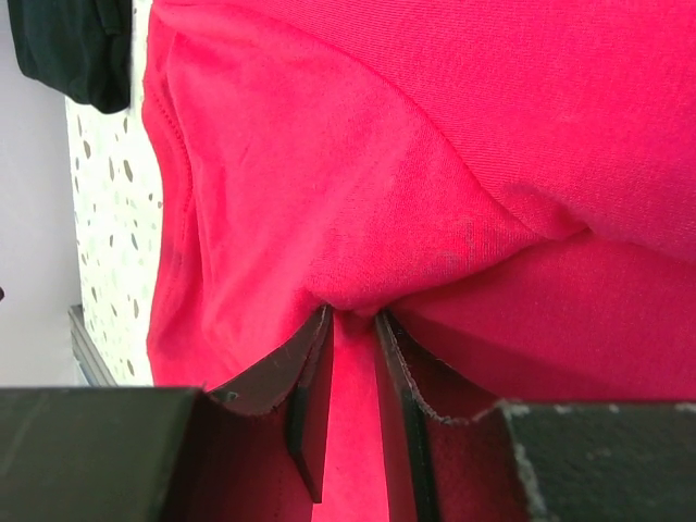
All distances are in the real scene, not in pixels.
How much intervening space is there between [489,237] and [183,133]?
168 millimetres

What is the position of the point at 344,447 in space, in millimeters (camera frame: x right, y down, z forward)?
(-5, 71, 168)

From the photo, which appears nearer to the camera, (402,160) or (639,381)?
(639,381)

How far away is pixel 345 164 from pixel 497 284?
0.198ft

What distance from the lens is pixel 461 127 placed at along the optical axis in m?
0.106

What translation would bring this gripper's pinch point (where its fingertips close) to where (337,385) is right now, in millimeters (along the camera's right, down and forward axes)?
(-6, 28, 16)

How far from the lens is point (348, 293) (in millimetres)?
131

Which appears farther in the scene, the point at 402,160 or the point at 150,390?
the point at 402,160

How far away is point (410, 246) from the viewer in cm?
11.6

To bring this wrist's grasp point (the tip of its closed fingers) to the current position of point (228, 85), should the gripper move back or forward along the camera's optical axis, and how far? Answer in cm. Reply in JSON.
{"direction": "forward", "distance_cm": 3.2}

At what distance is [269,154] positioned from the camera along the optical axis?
0.563 ft

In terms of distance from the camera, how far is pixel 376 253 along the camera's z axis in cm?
12.2

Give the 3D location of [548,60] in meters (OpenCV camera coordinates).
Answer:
(0.043, -0.047, 0.095)

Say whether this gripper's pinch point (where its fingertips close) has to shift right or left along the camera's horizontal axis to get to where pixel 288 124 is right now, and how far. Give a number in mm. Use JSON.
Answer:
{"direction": "left", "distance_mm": 24}

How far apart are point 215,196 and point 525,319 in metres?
0.153

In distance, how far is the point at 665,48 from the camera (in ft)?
0.264

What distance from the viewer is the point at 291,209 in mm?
162

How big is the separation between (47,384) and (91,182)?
34.2 centimetres

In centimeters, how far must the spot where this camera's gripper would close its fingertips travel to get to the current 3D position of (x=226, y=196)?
9.4

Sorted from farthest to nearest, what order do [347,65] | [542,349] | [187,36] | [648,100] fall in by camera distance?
[187,36], [347,65], [542,349], [648,100]

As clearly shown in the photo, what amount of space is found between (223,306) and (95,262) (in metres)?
0.326

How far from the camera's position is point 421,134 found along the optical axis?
0.371 ft

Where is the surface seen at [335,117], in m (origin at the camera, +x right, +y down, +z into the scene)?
(-0.007, -0.049, 0.140)

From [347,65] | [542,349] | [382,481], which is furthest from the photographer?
[382,481]

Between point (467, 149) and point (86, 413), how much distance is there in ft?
0.314

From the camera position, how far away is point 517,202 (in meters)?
0.098
